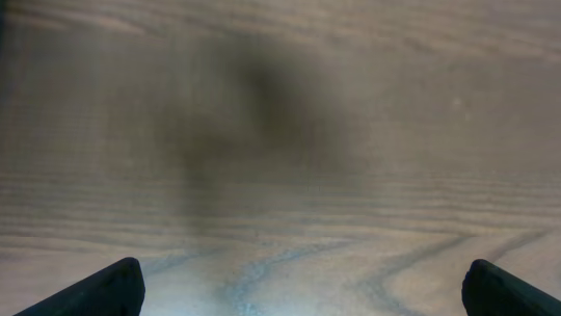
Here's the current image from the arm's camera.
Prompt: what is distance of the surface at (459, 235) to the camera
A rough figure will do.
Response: Approximately 29 cm.

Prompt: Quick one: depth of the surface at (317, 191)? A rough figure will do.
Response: Approximately 28 cm.

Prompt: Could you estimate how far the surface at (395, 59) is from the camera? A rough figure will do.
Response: Approximately 32 cm.

